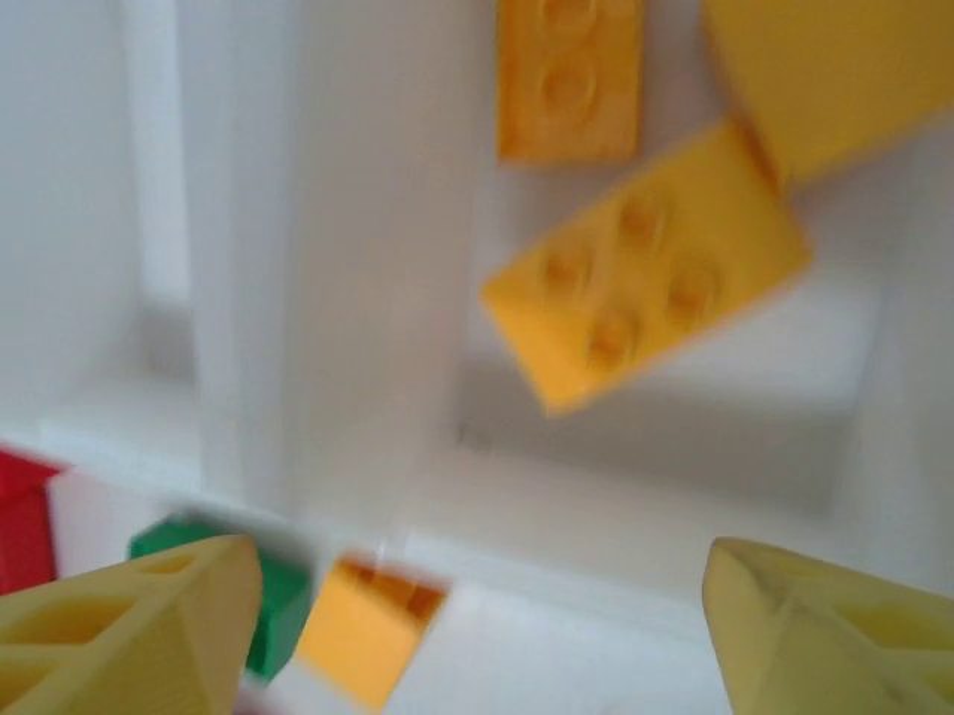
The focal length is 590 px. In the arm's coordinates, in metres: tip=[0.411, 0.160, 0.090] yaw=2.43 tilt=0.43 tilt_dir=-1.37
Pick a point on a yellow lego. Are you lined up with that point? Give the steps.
Yellow lego: pixel (568, 52)
Going straight down, the gripper lands at: (571, 427)
Error right in the image ≈ 0.000 m
Error up in the image ≈ 0.090 m
Image right, in the arm's axes = (cos(yaw), sin(yaw)) = (cos(2.43), sin(2.43)) = (-0.757, 0.653)
Image up, in the arm's axes = (-sin(yaw), cos(yaw)) = (-0.653, -0.757)
Move = error right * image right + error up * image up = 0.000 * (-0.757, 0.653) + 0.090 * (-0.653, -0.757) = (-0.059, -0.068) m
Goal = tip + move = (0.411, 0.160) + (-0.059, -0.068) = (0.352, 0.092) m
Length of the move = sqrt((-0.059)^2 + (-0.068)^2) = 0.090 m
Lined up (within 0.02 m)? 0.090 >= 0.02, so no
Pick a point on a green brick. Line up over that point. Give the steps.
Green brick: pixel (286, 581)
Going straight down, the gripper lands at: (571, 427)
Error right in the image ≈ -0.096 m
Error up in the image ≈ -0.067 m
Image right, in the arm's axes = (cos(yaw), sin(yaw)) = (cos(2.43), sin(2.43)) = (-0.757, 0.653)
Image up, in the arm's axes = (-sin(yaw), cos(yaw)) = (-0.653, -0.757)
Move = error right * image right + error up * image up = -0.096 * (-0.757, 0.653) + (-0.067) * (-0.653, -0.757) = (0.116, -0.012) m
Goal = tip + move = (0.411, 0.160) + (0.116, -0.012) = (0.527, 0.148) m
Length of the move = sqrt(0.116^2 + (-0.012)^2) = 0.117 m
Lined up before moving (within 0.02 m)? 0.117 >= 0.02, so no
